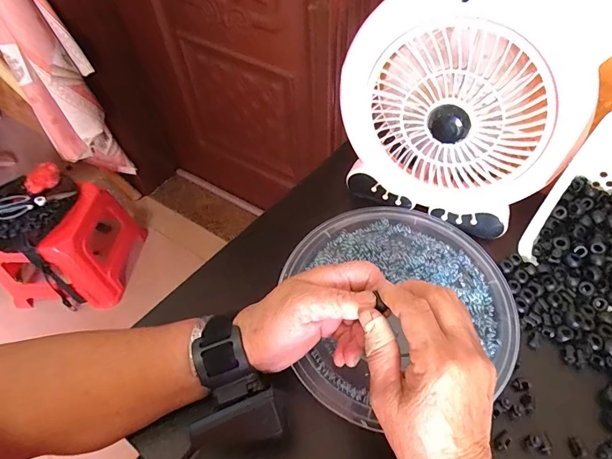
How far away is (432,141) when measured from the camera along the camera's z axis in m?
0.369

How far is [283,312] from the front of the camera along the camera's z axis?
0.268 m

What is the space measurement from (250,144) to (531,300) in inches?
41.40

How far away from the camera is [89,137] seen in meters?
1.207

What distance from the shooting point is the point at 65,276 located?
1.158 m

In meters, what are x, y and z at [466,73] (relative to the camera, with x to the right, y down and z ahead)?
(0.148, -0.143, 0.317)

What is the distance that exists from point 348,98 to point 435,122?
10.5cm

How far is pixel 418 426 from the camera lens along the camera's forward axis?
0.220 m

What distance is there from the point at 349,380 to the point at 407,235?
178mm

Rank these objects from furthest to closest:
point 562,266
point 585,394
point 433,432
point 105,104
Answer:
point 105,104, point 562,266, point 585,394, point 433,432

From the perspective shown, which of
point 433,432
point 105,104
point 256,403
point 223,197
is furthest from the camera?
point 223,197

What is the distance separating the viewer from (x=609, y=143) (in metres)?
0.377

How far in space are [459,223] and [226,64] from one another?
89.2 centimetres

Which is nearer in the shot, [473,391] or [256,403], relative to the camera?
[473,391]

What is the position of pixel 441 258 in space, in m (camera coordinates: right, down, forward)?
(0.155, 0.032, 0.406)

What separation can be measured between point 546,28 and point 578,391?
12.91 inches

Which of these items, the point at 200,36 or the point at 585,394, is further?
the point at 200,36

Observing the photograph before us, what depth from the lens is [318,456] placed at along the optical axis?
0.352 metres

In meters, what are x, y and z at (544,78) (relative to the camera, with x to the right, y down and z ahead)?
(0.211, -0.134, 0.297)

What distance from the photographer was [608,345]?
1.094 ft

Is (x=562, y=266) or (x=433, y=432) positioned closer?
(x=433, y=432)

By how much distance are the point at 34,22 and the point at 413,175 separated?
1.078m

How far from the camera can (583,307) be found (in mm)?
359
